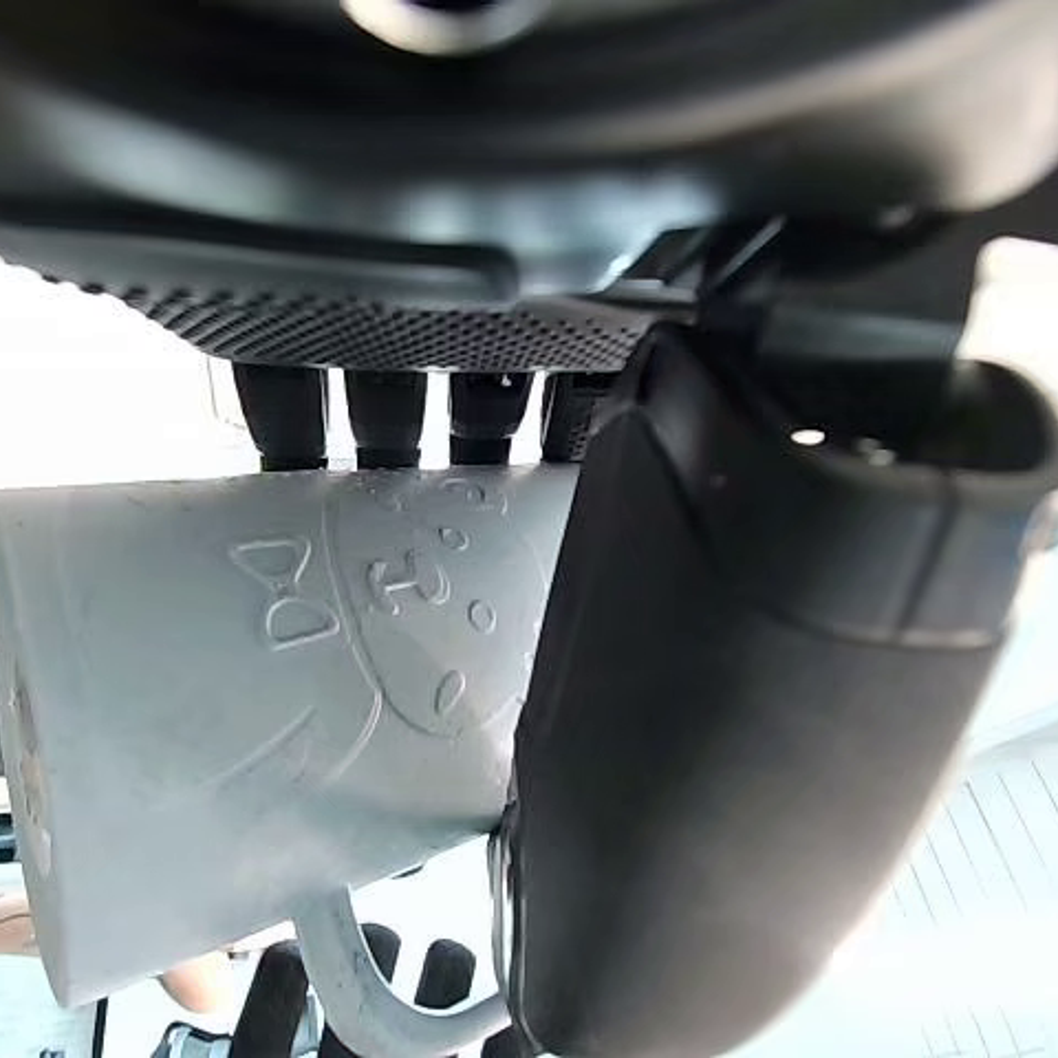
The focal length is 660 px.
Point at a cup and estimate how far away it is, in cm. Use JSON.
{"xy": [254, 728], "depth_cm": 8.9}
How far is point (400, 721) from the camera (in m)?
0.096
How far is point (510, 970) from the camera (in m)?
0.080
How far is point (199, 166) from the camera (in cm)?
4.6
